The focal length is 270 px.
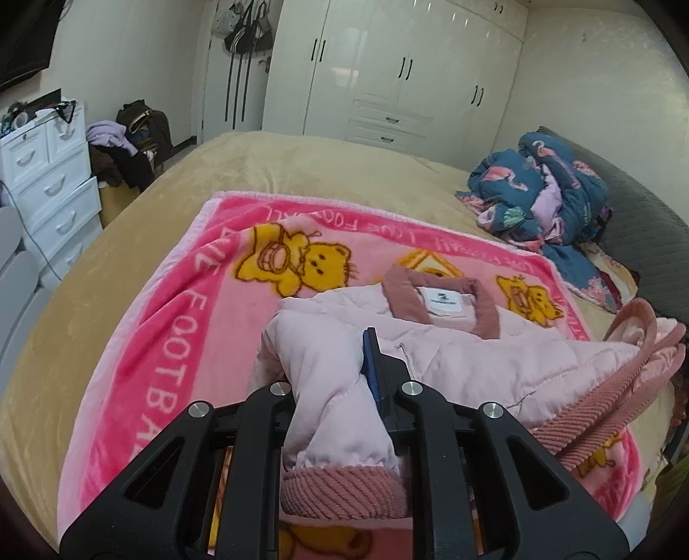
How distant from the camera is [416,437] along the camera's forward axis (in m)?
0.065

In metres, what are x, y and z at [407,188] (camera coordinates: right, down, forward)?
(0.251, -0.342, 1.002)

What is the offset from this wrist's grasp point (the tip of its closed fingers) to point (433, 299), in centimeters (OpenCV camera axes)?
(16.1, 1.0, 32.7)

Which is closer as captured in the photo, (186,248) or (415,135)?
(186,248)

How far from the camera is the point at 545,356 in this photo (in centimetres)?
14.8

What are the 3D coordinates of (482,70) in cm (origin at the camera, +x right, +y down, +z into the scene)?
(137.4, -202.9, 177.9)

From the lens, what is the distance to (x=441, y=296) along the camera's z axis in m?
0.468

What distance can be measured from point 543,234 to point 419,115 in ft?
6.257

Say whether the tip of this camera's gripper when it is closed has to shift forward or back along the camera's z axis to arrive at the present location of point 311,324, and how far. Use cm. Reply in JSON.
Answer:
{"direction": "back", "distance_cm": 2.8}

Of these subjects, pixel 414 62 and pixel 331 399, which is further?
pixel 414 62

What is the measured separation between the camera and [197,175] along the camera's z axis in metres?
0.732

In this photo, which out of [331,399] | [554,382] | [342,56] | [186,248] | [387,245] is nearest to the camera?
[331,399]

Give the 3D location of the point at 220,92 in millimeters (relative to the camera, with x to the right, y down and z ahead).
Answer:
(-1400, -2060, 2240)

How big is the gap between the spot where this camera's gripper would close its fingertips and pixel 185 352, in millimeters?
278

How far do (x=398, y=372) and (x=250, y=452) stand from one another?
60 millimetres

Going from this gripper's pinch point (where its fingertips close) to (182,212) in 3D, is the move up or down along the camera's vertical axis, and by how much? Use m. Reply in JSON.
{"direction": "up", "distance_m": 0.188}

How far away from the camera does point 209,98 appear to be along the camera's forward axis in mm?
2262

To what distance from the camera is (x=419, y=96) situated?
2021 mm

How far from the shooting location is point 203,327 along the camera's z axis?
0.335 metres

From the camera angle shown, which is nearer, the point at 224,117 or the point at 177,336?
the point at 177,336

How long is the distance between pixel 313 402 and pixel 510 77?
323.3 centimetres

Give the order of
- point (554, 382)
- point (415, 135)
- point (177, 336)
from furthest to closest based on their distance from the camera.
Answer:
point (415, 135) → point (177, 336) → point (554, 382)

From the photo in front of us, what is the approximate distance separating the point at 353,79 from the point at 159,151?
1709mm

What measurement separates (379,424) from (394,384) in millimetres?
20

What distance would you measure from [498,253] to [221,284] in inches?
29.48

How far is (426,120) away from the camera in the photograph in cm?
218.8

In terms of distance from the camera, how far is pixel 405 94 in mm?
2012
